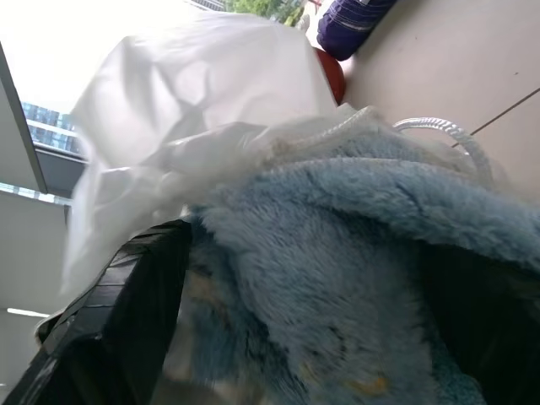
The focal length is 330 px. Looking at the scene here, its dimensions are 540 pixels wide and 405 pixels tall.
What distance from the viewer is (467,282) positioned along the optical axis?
0.069 metres

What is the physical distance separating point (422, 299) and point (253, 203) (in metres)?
0.048

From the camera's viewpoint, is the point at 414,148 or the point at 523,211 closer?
the point at 523,211

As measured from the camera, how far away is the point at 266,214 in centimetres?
8.1

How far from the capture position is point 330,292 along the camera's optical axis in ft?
0.248

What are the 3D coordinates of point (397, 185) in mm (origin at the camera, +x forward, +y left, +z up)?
(68, -28, 4)

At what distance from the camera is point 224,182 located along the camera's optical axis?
0.304 ft

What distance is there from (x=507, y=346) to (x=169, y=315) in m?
0.072

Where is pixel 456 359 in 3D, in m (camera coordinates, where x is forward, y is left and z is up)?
(0.074, -0.043, -0.035)

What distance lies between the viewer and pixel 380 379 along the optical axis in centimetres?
7.5

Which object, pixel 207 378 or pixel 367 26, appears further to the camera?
pixel 367 26

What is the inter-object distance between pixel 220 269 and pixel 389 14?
357 mm

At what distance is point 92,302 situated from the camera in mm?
61

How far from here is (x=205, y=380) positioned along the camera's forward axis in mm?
92

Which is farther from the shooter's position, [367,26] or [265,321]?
[367,26]

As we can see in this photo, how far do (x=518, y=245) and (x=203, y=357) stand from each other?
81 mm

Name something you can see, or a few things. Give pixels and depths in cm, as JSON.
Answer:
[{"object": "small fuzzy light-blue towel", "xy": [338, 253], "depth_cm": 7.8}]

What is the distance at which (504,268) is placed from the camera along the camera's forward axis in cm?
6.4
